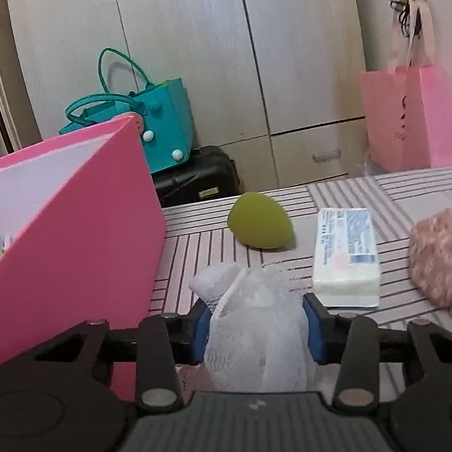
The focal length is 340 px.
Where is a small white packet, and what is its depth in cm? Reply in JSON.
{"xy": [346, 269], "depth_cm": 19.2}
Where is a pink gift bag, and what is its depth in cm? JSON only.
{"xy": [414, 127], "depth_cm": 63.1}
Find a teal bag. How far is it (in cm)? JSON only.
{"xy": [161, 105], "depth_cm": 73.3}
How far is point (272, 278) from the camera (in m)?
0.152
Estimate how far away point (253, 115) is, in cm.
97.2
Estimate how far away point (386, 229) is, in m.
0.254
